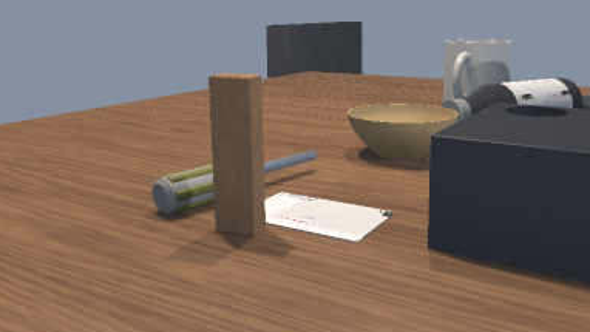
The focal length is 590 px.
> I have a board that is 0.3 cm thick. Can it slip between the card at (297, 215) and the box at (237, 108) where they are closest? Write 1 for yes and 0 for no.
1
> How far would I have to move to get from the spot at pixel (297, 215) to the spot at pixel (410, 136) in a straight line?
14.4 cm
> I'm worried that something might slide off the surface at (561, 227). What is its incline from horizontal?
90°
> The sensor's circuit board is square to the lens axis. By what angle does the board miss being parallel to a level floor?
75°
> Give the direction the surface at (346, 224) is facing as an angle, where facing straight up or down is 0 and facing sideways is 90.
0°
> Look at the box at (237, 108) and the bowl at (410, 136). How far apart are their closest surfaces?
15.6 cm
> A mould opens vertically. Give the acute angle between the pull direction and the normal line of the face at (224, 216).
90°
